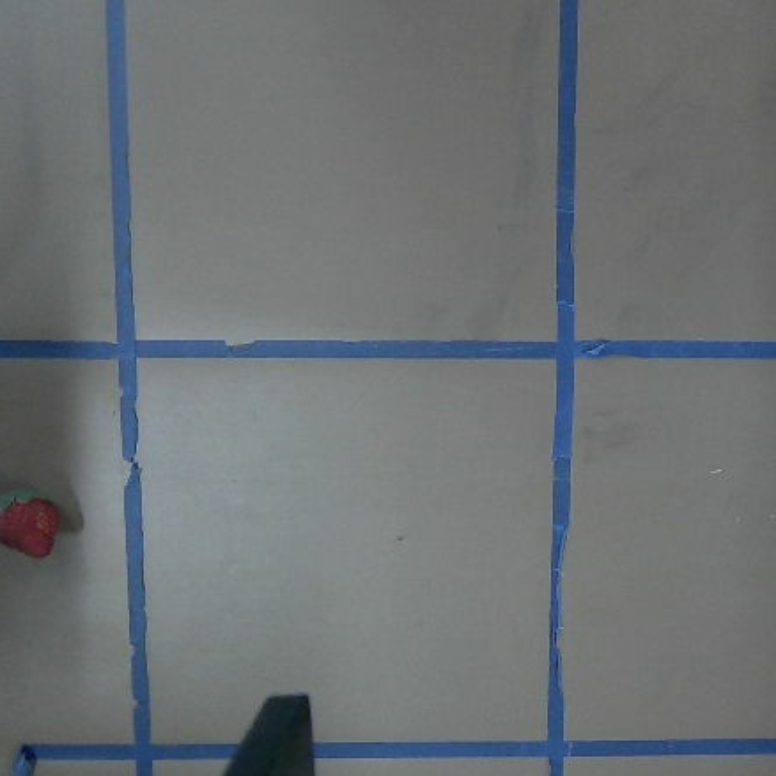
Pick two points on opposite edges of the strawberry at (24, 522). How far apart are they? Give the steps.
True span ≈ 2.9 cm
Opposite edges: (15, 547), (36, 495)
Span in pixels = √((36 - 15)² + (547 - 495)²) = 56 px
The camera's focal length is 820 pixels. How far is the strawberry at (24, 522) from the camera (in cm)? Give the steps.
Depth = focal length × true span / span in pixels = 820 × 2.9 / 56 = 42.5 cm
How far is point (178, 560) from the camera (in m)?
0.468
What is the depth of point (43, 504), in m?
0.445
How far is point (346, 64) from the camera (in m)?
0.438
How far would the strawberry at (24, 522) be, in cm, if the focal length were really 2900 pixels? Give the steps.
Depth = focal length × true span / span in pixels = 2900 × 2.9 / 56 = 150.2 cm
